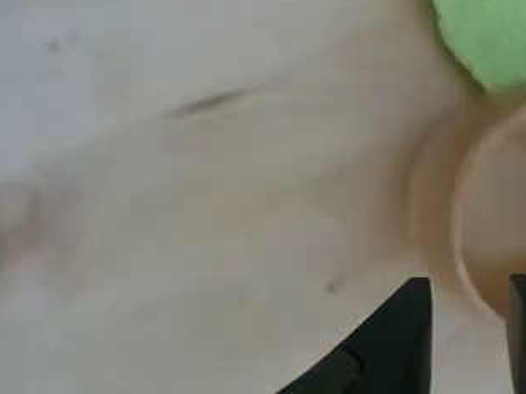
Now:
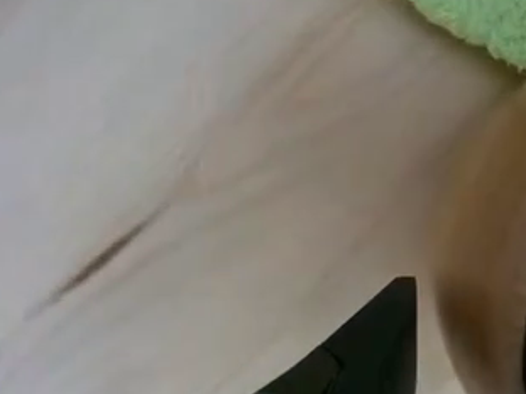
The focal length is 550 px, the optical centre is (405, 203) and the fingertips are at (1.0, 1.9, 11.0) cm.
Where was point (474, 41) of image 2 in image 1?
[465, 64]
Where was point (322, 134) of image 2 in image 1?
[361, 85]
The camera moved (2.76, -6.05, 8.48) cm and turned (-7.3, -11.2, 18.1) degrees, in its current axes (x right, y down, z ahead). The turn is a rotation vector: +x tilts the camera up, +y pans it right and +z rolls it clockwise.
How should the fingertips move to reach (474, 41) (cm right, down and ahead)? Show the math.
Same point in image 1: (465, 64)
Lens distortion: small
Corrected for the turn = (465, 64) rotated by (7.3, 11.2, -18.1) degrees = (519, -49)
Shift in y = -49 − 41 = -90 px
Pixels from centre = -49 − 203 = -252 px
Depth = (focal length × move down − pixels from centre × move ahead) ÷ shift = (550 × (-6.05) − (-252) × 8.48) ÷ (-90) = (-3327.5 − (-2136.96)) ÷ (-90) = -1190.54 ÷ (-90) = 13.2 cm
Right of the camera = (x − centre x) × depth ÷ focal length = (474 − 405) × 13.2 ÷ 550 = 1.7 cm
Down from the camera = (y − centre y) × depth ÷ focal length = (41 − 203) × 13.2 ÷ 550 = -3.9 cm
Offset = (right, down, depth) − fingertips = (1.7, -3.9, 13.2) − (1.0, 1.9, 11.0) = (0.7, -5.8, 2.2) cm
If I closed now, would that point be between the fingertips? no
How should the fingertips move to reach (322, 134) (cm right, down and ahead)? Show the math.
Same point in image 1: (361, 85)
Lens distortion: small
Corrected for the turn = (361, 85) rotated by (7.3, 11.2, -18.1) degrees = (421, 14)
Shift in y = 14 − 134 = -120 px
Pixels from centre = 14 − 203 = -189 px
Depth = (focal length × move down − pixels from centre × move ahead) ÷ shift = (550 × (-6.05) − (-189) × 8.48) ÷ (-120) = (-3327.5 − (-1602.72)) ÷ (-120) = -1724.78 ÷ (-120) = 14.4 cm
Right of the camera = (x − centre x) × depth ÷ focal length = (322 − 405) × 14.4 ÷ 550 = -2.2 cm
Down from the camera = (y − centre y) × depth ÷ focal length = (134 − 203) × 14.4 ÷ 550 = -1.8 cm
Offset = (right, down, depth) − fingertips = (-2.2, -1.8, 14.4) − (1.0, 1.9, 11.0) = (-3.2, -3.7, 3.4) cm
If I closed now, would that point be between the fingertips? no
